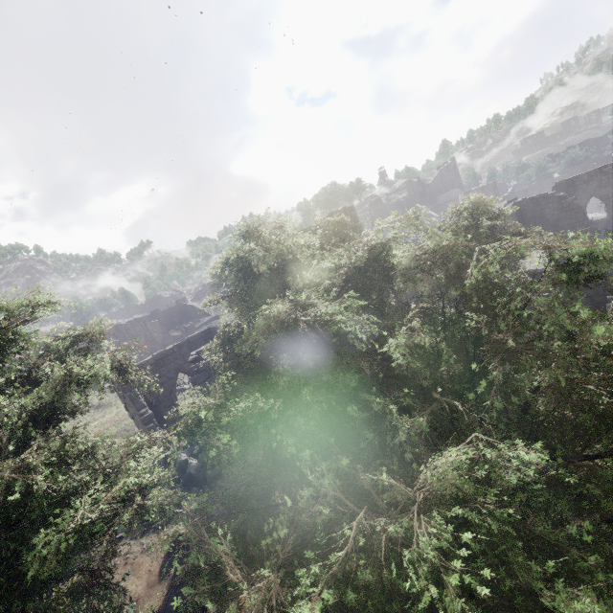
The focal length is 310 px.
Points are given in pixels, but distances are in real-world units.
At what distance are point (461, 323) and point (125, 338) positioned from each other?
45931mm

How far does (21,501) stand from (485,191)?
75.4 metres

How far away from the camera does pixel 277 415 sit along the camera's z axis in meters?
3.76

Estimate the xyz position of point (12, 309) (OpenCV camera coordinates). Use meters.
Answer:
(-5.57, 0.06, 5.82)

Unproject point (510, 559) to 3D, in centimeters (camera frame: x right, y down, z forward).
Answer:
(146, 181, 219)

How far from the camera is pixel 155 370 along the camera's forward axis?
1645 cm

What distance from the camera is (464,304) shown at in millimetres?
4582

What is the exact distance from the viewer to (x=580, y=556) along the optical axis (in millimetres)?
2318

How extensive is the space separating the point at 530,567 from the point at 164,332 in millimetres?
49067

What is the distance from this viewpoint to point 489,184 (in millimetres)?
61844

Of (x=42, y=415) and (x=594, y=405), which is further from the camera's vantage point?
(x=42, y=415)

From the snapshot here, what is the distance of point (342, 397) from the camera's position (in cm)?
375

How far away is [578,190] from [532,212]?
10069 millimetres

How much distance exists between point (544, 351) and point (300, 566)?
334 cm

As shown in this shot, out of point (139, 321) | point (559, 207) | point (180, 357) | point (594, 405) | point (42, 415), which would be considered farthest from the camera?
point (139, 321)

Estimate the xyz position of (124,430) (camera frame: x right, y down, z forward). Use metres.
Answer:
(-11.47, 7.84, 19.38)

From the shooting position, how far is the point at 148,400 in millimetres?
16016

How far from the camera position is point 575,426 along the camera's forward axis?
3.71 meters

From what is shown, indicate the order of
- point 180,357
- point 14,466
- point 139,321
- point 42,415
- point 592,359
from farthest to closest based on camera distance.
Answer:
point 139,321, point 180,357, point 42,415, point 14,466, point 592,359

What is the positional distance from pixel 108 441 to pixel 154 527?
5.18 meters

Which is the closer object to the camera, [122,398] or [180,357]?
[122,398]

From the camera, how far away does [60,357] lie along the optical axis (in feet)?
26.9

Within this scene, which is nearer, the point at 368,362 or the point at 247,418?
the point at 247,418
